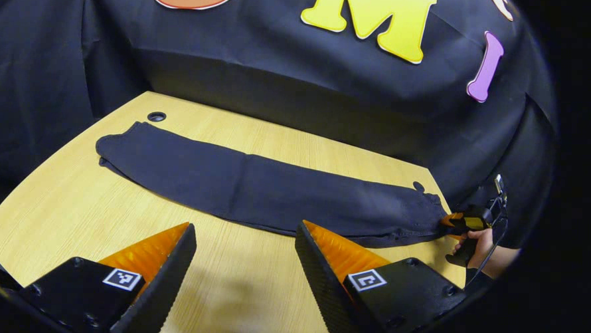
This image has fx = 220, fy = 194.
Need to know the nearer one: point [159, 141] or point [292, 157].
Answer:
Point [159, 141]
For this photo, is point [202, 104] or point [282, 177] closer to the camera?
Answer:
Point [282, 177]
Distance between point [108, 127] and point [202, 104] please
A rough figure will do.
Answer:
328 mm
